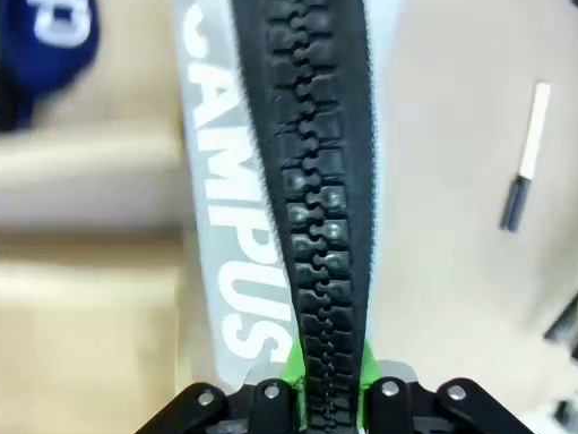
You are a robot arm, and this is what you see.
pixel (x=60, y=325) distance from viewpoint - 25.0 centimeters
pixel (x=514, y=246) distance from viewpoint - 33.2 centimeters
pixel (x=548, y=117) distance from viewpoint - 31.1 centimeters
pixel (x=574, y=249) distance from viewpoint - 35.7 centimeters
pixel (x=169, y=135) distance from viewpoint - 16.0 centimeters
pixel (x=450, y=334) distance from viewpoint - 33.6 centimeters
